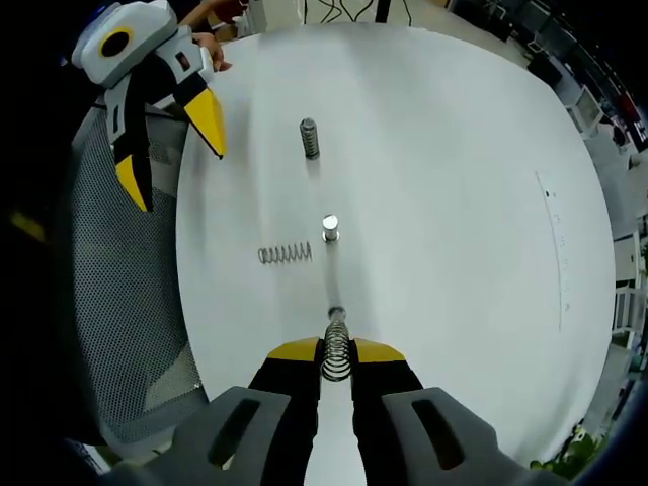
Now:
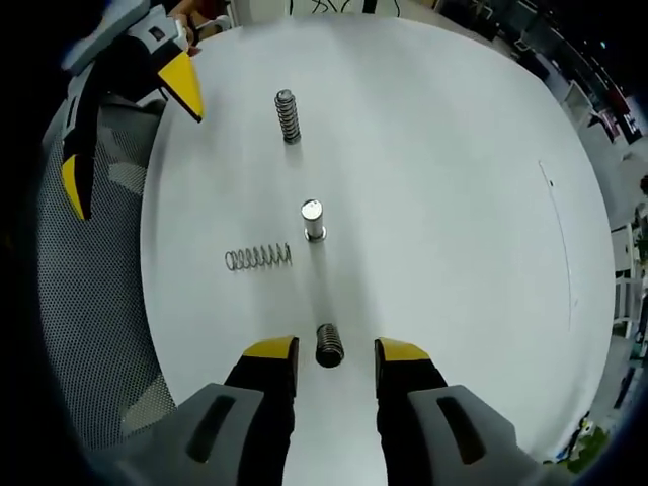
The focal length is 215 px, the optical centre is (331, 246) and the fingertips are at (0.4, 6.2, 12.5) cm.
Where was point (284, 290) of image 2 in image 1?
[305, 282]
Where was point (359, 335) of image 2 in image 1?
[364, 328]
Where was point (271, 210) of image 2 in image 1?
[295, 214]
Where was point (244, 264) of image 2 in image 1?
[273, 259]
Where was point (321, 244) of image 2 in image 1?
[336, 245]
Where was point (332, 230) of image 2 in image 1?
[344, 232]
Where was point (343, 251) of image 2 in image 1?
[353, 249]
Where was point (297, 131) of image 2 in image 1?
[317, 150]
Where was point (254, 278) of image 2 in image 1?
[281, 271]
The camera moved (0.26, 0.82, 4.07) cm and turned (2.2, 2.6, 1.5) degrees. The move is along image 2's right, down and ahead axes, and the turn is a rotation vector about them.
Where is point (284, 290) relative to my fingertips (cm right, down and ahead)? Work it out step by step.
Match in image 1: (305, 282)
Lens distortion: too large to triangulate
Depth ≈ 16.3 cm
Right of the camera ≈ -3.8 cm
Down from the camera ≈ 3.4 cm
From the fingertips = (right, down, depth) - fingertips = (-3.8, 3.4, 16.3) - (0.4, 6.2, 12.5) = (-4.2, -2.8, 3.8) cm
Between the fingers? no
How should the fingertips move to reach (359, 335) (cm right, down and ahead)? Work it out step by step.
Match in image 1: (364, 328)
Lens distortion: small
With the camera's turn undone = (364, 328) rotated by (-2.2, -2.6, -1.5) degrees = (357, 336)
Parallax in x = 357 - 359 = -2 px, too small to triangulate
Depth ≈ 15.9 cm
Right of the camera ≈ 2.2 cm
Down from the camera ≈ 7.0 cm
From the fingertips = (right, down, depth) - fingertips = (2.2, 7.0, 15.9) - (0.4, 6.2, 12.5) = (1.8, 0.8, 3.4) cm
Between the fingers? no
